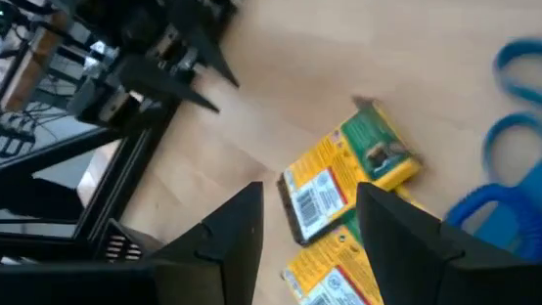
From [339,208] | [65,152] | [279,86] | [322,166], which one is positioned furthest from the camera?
[65,152]

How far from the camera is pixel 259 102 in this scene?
1.136 feet

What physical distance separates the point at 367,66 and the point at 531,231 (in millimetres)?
168

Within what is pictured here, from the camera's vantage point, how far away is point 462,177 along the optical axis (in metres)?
0.20

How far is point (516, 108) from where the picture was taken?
0.621ft

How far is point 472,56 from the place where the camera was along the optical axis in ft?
0.70

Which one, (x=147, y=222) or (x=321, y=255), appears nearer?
(x=321, y=255)

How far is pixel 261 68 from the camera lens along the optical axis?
0.36 metres

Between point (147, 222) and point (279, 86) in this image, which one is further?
point (147, 222)

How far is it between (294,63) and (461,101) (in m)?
0.17

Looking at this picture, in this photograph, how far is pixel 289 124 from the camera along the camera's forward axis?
0.31m

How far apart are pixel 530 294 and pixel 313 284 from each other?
20.3cm

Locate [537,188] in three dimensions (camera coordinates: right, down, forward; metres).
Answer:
(0.143, 0.019, 0.163)

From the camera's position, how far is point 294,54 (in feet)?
1.09

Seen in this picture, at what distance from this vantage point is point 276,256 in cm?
27.5

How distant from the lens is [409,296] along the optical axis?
72mm

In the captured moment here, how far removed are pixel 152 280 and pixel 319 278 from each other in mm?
212

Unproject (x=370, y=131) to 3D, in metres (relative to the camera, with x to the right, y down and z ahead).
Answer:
(0.074, -0.016, 0.232)

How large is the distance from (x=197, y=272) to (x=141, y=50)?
0.24 meters

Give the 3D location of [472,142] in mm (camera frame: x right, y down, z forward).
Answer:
(131, -7, 200)

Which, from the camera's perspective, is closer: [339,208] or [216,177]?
[339,208]

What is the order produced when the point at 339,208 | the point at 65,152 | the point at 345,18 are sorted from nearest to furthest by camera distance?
the point at 339,208, the point at 345,18, the point at 65,152

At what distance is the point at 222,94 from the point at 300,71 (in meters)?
0.12
